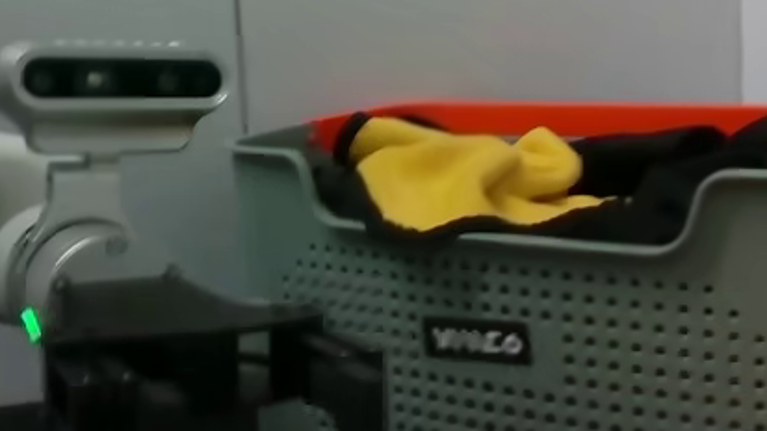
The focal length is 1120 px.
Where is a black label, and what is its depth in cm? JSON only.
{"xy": [452, 339], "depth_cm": 56.1}
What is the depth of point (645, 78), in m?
0.853
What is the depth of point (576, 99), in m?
0.844
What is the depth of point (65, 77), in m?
0.484
